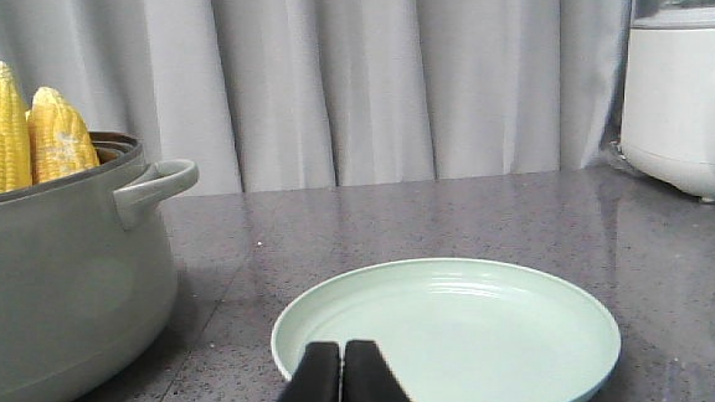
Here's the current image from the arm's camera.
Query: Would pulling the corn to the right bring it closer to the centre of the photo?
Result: yes
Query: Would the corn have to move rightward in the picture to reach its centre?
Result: yes
